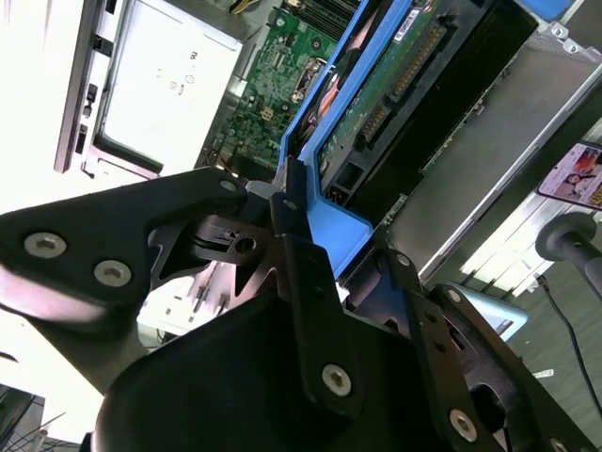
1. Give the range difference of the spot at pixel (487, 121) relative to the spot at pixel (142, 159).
Approximately 7.7 centimeters
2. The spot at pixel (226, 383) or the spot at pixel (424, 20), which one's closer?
The spot at pixel (226, 383)
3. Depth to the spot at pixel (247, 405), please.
Approximately 6.0 centimeters
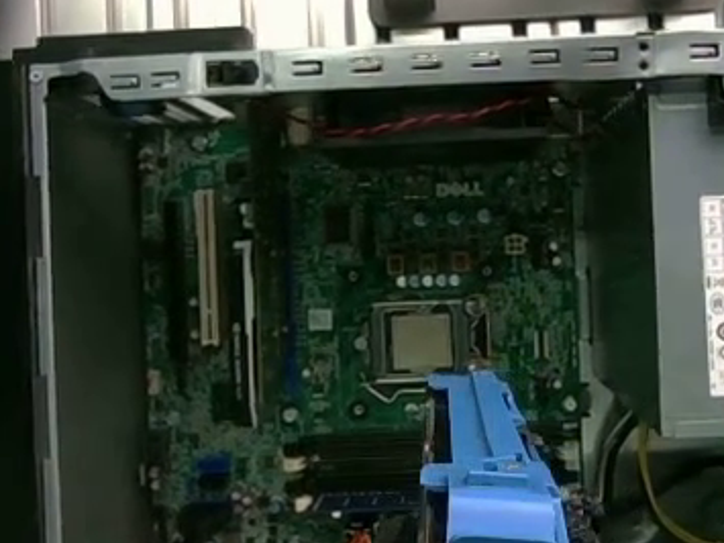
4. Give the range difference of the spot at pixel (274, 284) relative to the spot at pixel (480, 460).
Approximately 25.6 centimeters
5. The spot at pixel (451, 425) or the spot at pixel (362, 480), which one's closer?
The spot at pixel (451, 425)
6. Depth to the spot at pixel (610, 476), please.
Approximately 44.3 centimeters
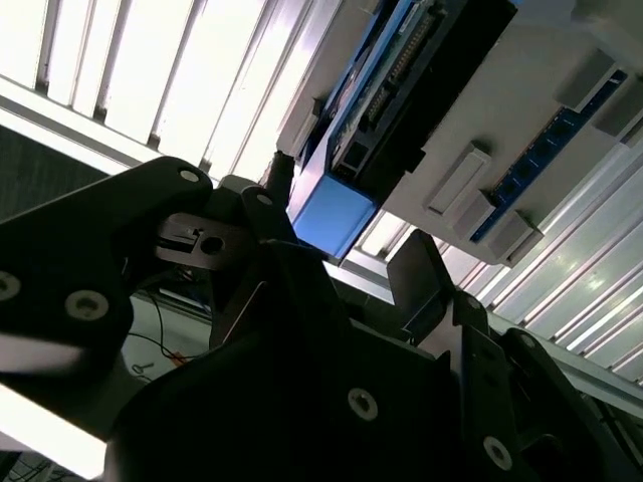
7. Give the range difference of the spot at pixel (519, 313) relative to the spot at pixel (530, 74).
Approximately 11.6 centimeters
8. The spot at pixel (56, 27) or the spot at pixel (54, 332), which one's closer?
The spot at pixel (54, 332)
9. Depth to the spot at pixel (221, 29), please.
Approximately 24.7 centimeters
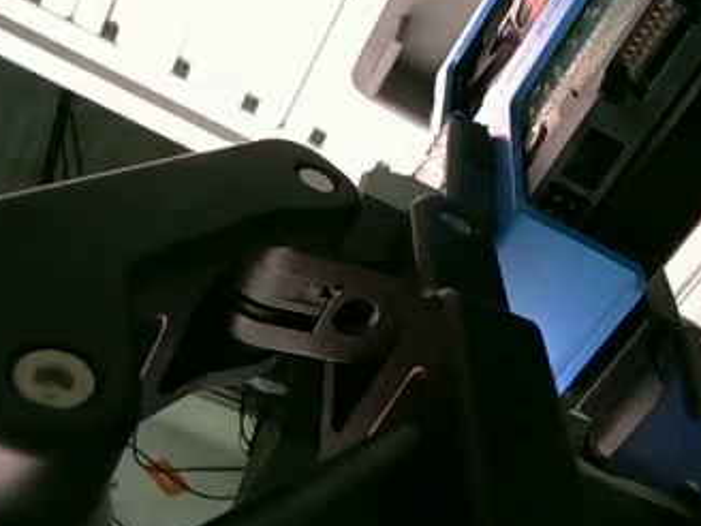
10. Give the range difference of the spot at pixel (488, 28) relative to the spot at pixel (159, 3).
Approximately -22.1 centimeters
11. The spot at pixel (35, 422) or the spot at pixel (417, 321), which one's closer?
The spot at pixel (35, 422)
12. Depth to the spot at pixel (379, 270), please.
Approximately 10.9 centimeters
